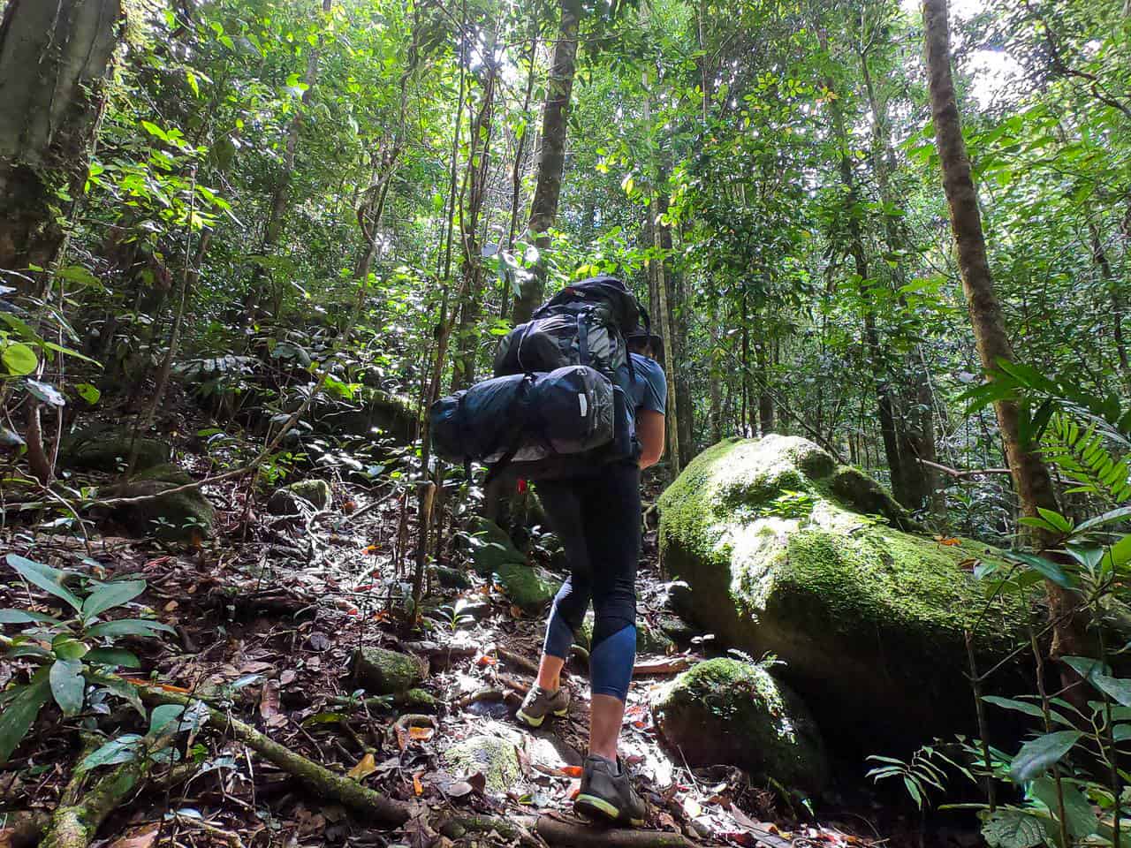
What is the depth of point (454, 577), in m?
3.867
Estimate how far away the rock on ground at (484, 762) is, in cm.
218.2
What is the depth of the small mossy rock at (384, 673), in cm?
238.9
